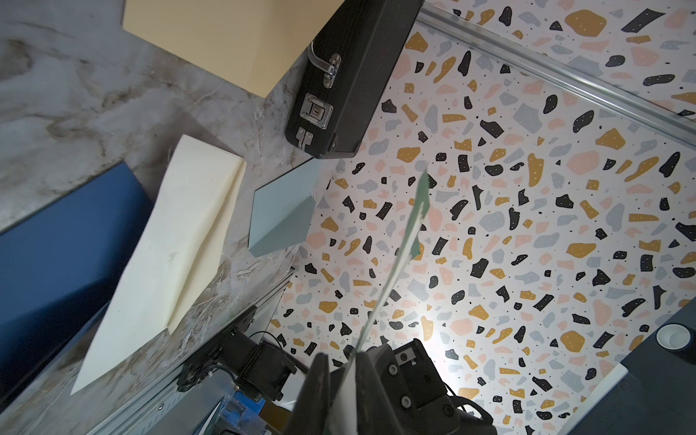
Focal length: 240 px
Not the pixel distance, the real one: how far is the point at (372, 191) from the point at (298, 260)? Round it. 31 cm
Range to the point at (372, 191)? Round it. 69 cm
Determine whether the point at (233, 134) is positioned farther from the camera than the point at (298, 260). nope
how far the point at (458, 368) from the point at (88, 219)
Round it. 89 cm
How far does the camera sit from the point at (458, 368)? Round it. 75 cm
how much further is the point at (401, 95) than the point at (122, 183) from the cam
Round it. 46 cm
